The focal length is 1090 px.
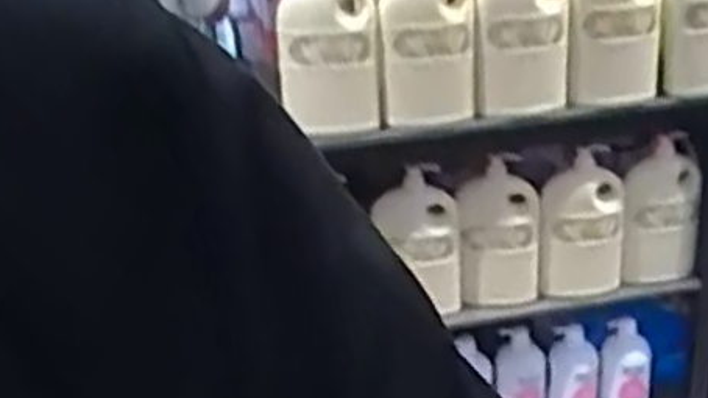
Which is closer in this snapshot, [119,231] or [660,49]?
[119,231]

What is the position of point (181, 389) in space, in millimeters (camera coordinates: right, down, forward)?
(-33, 37, 212)

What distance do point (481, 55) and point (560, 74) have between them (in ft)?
0.442

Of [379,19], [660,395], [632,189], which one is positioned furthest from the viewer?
[660,395]

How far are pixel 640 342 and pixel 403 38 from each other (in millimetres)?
846

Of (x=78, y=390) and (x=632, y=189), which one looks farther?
(x=632, y=189)

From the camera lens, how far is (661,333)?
7.369ft

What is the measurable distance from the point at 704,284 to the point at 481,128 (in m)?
0.614

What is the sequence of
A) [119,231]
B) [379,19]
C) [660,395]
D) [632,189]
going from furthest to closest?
[660,395] → [632,189] → [379,19] → [119,231]

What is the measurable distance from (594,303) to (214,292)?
1.997m

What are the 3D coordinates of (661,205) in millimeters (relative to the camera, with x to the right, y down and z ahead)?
(578, 12, 2010)

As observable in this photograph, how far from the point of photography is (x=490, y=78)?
187.3 centimetres

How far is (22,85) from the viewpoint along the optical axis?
0.677 ft

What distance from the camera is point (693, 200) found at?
6.867 feet

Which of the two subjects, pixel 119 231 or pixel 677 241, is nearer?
pixel 119 231

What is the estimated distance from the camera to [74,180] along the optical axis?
206mm

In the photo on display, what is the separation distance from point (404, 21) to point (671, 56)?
46.9cm

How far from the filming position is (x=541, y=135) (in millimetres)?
1926

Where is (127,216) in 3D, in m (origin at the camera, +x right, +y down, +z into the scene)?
(-0.042, 0.003, 0.206)

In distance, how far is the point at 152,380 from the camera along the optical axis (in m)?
0.210

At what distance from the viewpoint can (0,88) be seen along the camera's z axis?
206 millimetres

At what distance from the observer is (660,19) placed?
185.7 centimetres

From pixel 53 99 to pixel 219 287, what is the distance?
4.7 centimetres
